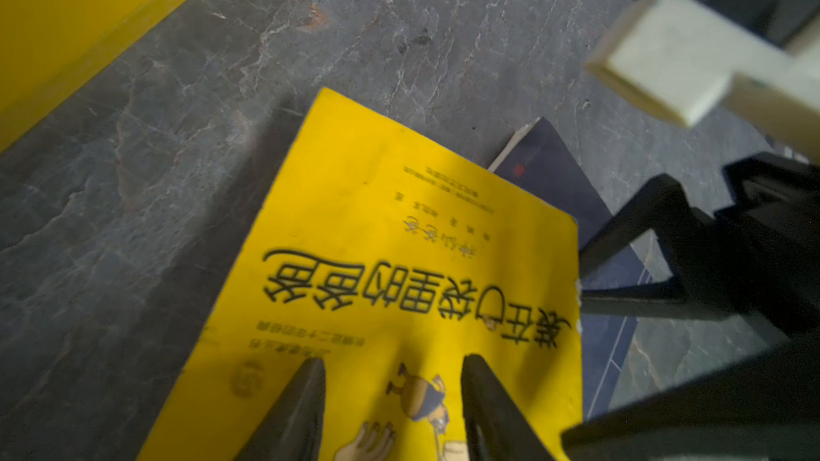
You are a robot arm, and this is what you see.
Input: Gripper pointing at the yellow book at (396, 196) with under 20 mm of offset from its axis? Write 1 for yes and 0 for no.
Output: 0
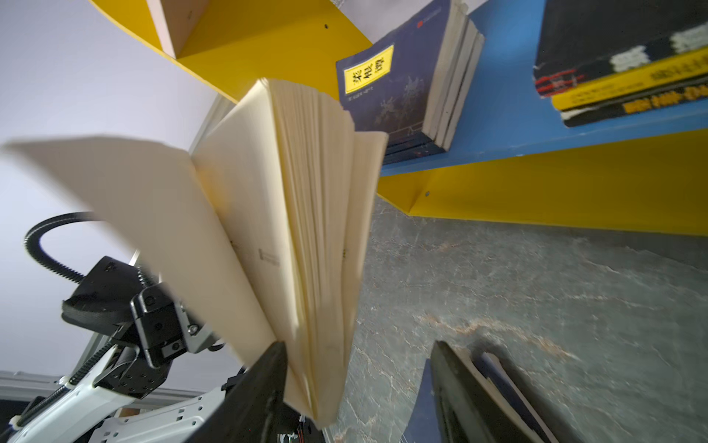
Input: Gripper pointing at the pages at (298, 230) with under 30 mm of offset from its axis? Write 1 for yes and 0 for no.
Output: 0
